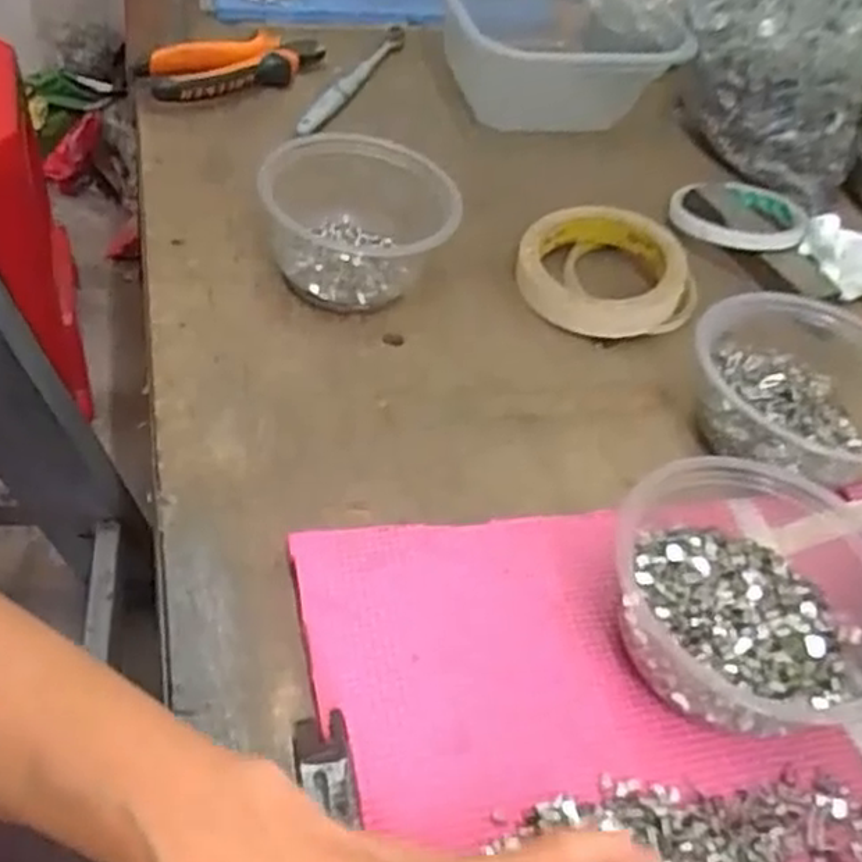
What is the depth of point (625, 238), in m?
0.574
